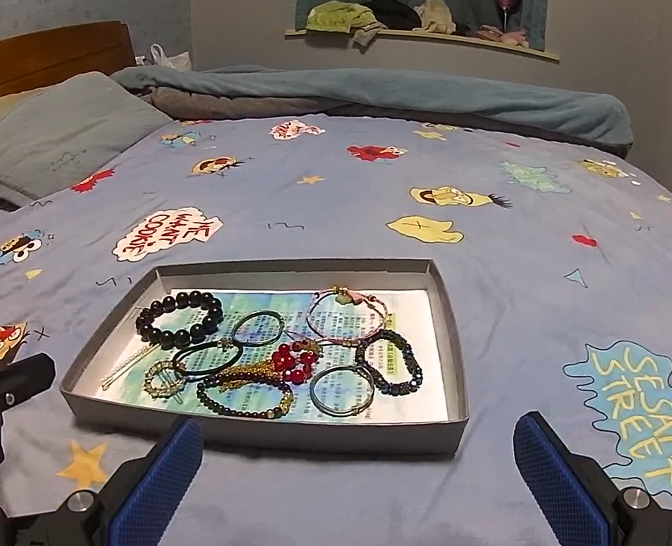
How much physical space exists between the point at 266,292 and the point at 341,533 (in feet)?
0.83

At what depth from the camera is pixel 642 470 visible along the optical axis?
182mm

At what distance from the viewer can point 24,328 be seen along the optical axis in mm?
349

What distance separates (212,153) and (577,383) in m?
0.87

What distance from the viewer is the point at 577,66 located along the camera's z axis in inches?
69.39

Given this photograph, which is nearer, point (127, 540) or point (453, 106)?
point (127, 540)

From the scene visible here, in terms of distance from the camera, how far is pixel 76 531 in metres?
0.05

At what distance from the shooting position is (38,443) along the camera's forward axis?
225 mm

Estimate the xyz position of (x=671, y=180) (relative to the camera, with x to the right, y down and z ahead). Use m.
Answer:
(2.084, -0.659, 1.711)

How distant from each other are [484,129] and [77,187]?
111.1cm

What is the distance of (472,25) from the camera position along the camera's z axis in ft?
7.44

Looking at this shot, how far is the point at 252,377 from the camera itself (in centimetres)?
28.9

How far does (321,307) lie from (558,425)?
0.756 feet

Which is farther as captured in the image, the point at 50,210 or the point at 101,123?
the point at 101,123

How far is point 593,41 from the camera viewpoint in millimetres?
1636

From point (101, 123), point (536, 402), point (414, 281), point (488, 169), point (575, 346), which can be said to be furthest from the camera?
point (101, 123)

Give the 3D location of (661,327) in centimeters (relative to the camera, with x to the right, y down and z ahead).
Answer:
(34.3, 4.8, 30.1)

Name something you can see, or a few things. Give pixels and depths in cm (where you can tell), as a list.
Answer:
- blue cartoon-print cover [548,251]: 43.8 cm
- shallow grey tray [447,328]
- gold chain [249,372]
- red bead bracelet [294,364]
- large black bead bracelet [181,319]
- rolled blanket [391,94]: 112.3 cm
